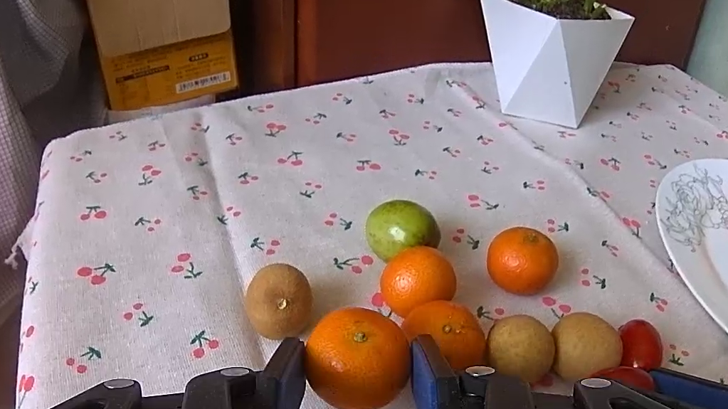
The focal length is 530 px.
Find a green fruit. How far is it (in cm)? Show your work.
Pixel: (398, 225)
Edges: (366, 237), (433, 217)
Span in the image = sqrt((433 - 366)^2 + (237 - 217)^2) = 70 px
Physical span ≈ 3.0 cm
Depth = focal length * physical span / span in the image = 530 * 3.0 / 70 = 22.7 cm
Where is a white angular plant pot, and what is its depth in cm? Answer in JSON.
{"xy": [552, 65], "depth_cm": 32.6}
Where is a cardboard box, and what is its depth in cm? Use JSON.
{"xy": [161, 20], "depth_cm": 41.5}
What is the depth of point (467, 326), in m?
0.180
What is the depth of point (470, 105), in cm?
37.7
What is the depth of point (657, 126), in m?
0.377
